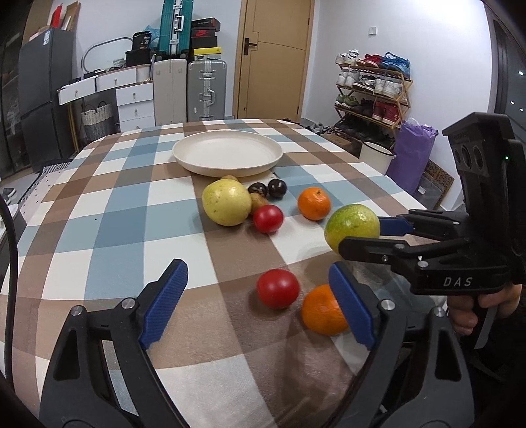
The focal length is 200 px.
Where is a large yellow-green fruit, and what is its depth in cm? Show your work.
Pixel: (227, 202)
Endpoints: (219, 179), (234, 225)
Size in the image = sqrt((234 - 219)^2 + (225 - 179)^2) = 48 px
Actual size: about 6.1 cm
Depth = focal length * actual size / size in the image = 200 * 6.1 / 48 = 25.4 cm
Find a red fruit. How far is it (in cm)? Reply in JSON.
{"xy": [278, 285], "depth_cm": 16.9}
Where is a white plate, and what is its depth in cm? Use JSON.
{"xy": [223, 152], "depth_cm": 46.5}
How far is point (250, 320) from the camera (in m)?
0.170
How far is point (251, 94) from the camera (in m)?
2.674
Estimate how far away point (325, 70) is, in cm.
239.2
